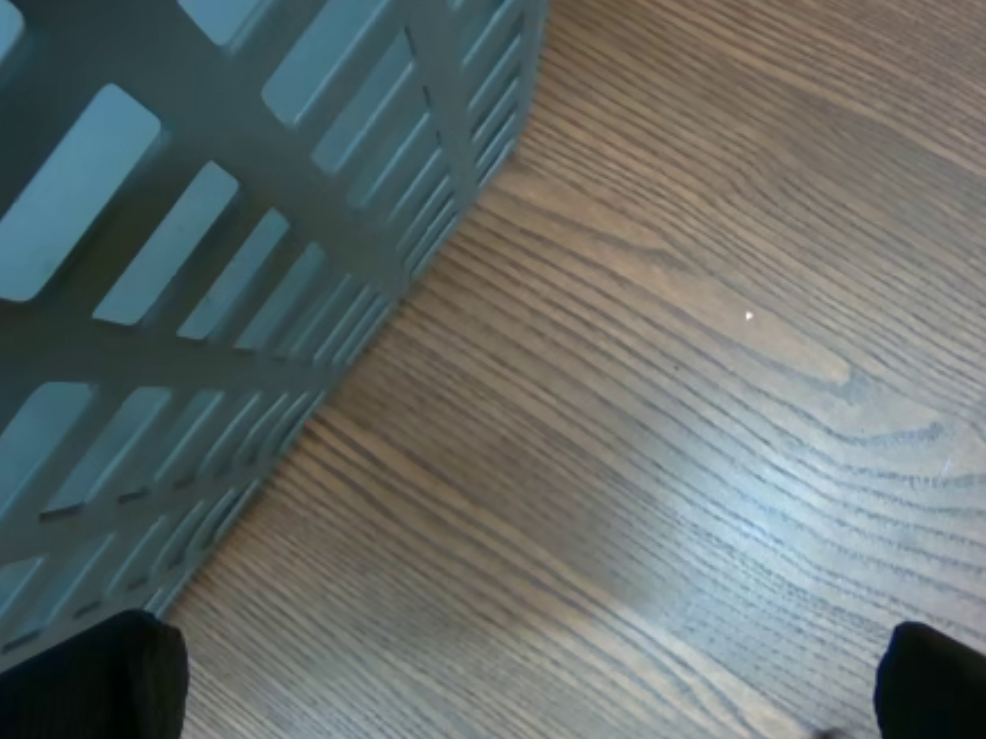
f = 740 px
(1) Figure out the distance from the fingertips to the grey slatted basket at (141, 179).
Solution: approximately 0.083 m
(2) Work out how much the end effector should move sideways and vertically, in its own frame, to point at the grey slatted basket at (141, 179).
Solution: left 0.052 m, up 0.054 m
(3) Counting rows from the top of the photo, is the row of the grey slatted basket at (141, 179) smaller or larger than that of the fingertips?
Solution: smaller
